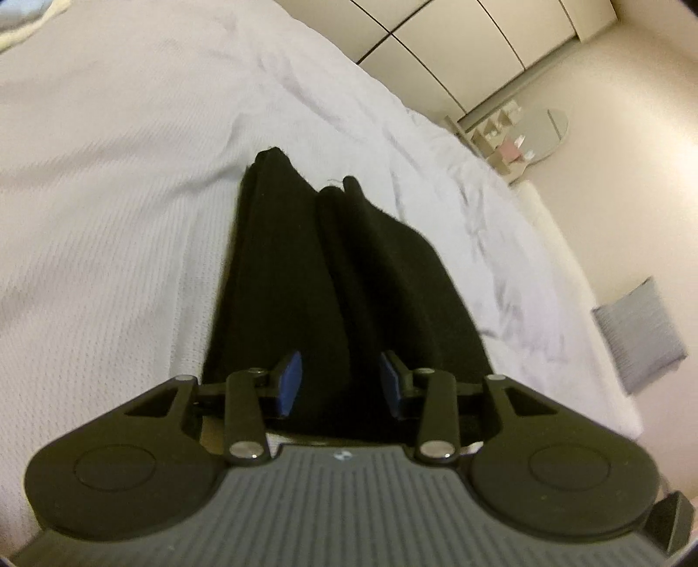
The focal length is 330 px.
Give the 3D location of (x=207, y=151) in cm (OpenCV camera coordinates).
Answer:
(-10.8, -10.3, 22.6)

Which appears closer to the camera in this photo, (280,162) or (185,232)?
(185,232)

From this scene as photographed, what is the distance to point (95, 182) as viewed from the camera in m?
0.140

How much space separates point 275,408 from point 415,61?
7.097 ft

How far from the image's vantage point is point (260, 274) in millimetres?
179

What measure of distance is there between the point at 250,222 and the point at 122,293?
0.096 metres

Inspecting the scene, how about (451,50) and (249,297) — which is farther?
(451,50)

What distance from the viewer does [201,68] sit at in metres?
0.261

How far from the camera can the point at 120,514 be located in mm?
36

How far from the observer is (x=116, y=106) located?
0.551 feet

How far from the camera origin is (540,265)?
0.868 metres

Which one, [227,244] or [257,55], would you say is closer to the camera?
[227,244]

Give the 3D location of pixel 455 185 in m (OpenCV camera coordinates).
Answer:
(0.311, -0.268, 0.846)

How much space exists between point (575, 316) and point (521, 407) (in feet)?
4.148

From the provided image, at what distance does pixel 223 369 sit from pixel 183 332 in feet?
0.091

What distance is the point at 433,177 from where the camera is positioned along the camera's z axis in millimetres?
724

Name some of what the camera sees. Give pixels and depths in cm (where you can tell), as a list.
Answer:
- grey cushion (637, 332)
- black garment (340, 279): 20.0 cm
- white bed (131, 196): 15.8 cm

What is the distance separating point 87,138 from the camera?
14.2cm
